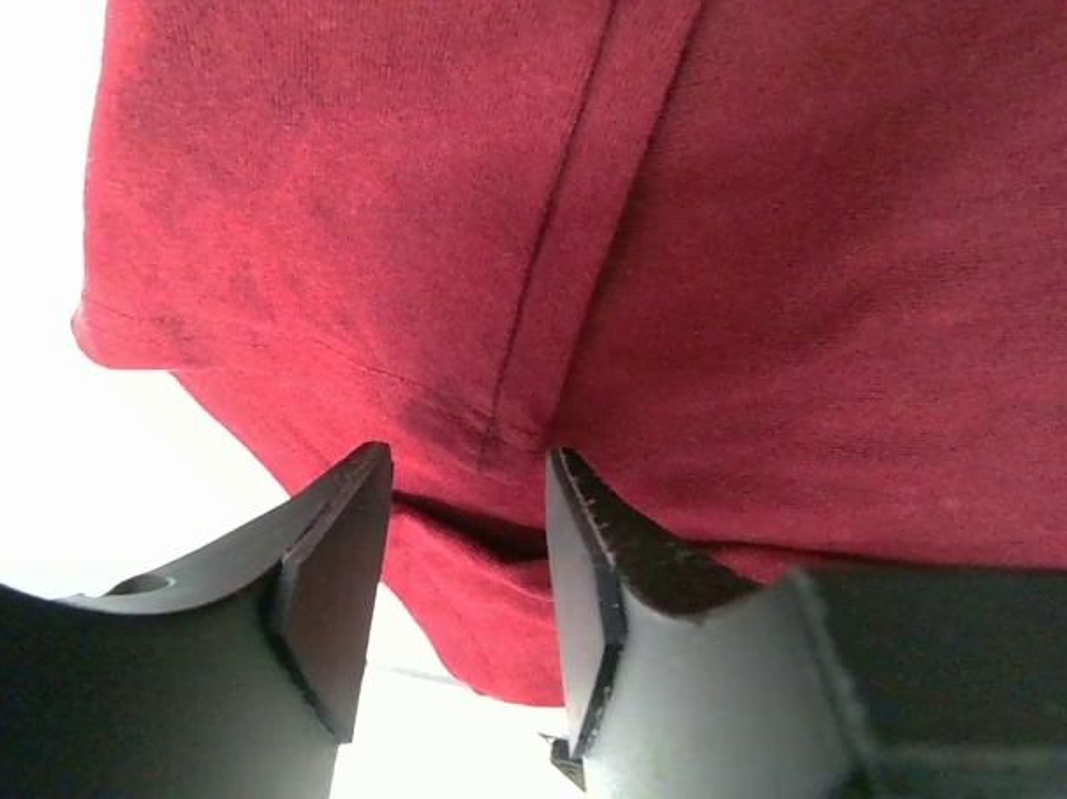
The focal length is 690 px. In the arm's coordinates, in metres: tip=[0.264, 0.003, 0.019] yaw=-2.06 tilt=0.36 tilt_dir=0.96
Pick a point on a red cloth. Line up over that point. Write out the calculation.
Red cloth: pixel (705, 222)
Going straight down, the gripper lands at: (471, 448)
Gap right in the image ≈ 0.035 m
Gap up in the image ≈ 0.068 m
Image right, in the arm's axes = (cos(yaw), sin(yaw)) = (cos(-2.06), sin(-2.06)) = (-0.470, -0.883)
Image up, in the arm's axes = (-sin(yaw), cos(yaw)) = (0.883, -0.470)
Move = gap right × image right + gap up × image up = 0.035 × (-0.470, -0.883) + 0.068 × (0.883, -0.470) = (0.044, -0.063) m
Goal = tip + move = (0.264, 0.003) + (0.044, -0.063) = (0.308, -0.060) m
Length of the move = √(0.044² + (-0.063)²) = 0.077 m
Lined up before the move (within 0.02 m)? 0.077 ≥ 0.02, so no
